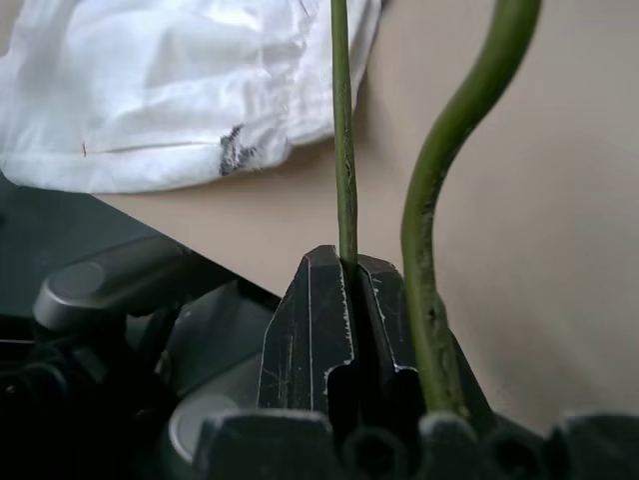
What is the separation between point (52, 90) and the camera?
1.000ft

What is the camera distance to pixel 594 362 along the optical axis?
162mm

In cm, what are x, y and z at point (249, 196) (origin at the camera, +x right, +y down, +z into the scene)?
(-3.8, -2.4, 22.9)

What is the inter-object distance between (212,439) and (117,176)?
0.25 m

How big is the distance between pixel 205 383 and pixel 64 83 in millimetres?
283

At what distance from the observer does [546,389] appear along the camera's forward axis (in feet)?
0.55

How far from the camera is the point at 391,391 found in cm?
5.7

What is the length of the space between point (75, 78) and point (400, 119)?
0.25 meters

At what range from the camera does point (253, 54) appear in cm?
21.6

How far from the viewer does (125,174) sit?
0.26 m

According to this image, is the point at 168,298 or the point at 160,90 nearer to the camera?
the point at 160,90

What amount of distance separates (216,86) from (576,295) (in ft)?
0.69

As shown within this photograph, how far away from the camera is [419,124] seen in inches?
7.93

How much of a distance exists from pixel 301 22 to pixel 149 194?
141mm

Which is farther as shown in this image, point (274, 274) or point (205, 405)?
point (205, 405)

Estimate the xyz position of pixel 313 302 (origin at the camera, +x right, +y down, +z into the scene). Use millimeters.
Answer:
(0, 11, 66)

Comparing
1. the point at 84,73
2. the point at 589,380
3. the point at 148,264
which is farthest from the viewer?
the point at 148,264

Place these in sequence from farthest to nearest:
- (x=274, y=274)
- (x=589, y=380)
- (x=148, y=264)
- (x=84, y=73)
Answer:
(x=148, y=264)
(x=84, y=73)
(x=274, y=274)
(x=589, y=380)

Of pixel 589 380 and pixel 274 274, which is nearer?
pixel 589 380

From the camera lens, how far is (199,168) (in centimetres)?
21.5

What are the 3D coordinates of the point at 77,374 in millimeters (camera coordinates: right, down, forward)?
(-203, 116, 333)

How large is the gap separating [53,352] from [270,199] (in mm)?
272

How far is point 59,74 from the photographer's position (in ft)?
1.00
